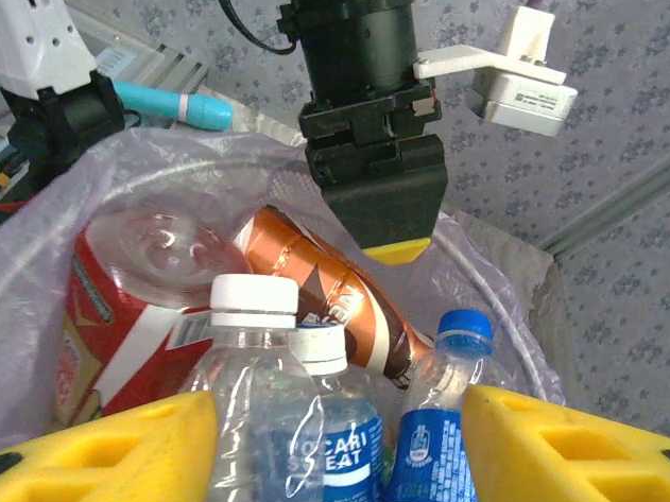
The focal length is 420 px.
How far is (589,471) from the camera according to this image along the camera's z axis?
58 mm

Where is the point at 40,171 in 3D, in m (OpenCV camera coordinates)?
(-0.297, -0.080, 0.415)

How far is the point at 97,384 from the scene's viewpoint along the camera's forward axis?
0.162m

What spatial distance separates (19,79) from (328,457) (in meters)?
0.379

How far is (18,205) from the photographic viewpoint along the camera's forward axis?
0.425m

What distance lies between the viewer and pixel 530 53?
7.70 inches

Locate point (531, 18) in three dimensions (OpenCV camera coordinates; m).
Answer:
(0.091, -0.108, 0.190)

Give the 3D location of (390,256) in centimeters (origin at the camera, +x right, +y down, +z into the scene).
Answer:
(2.9, 0.3, 22.0)

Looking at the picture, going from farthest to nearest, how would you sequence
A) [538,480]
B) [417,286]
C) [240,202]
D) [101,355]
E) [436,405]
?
[417,286]
[240,202]
[436,405]
[101,355]
[538,480]

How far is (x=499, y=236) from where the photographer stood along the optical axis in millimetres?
758

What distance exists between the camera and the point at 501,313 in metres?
0.239

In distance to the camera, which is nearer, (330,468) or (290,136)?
(330,468)

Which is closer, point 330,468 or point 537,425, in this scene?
point 537,425

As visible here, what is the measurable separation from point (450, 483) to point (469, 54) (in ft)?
0.615

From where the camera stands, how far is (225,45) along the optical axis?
2.111 feet

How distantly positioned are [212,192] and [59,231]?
7.5 cm

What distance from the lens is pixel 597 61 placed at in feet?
1.834

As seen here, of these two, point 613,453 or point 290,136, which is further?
point 290,136

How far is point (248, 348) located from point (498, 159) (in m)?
0.676

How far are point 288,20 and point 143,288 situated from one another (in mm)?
136

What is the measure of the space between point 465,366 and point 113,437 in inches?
6.88

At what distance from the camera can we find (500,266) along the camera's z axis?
71.3 cm

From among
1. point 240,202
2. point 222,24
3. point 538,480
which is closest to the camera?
point 538,480
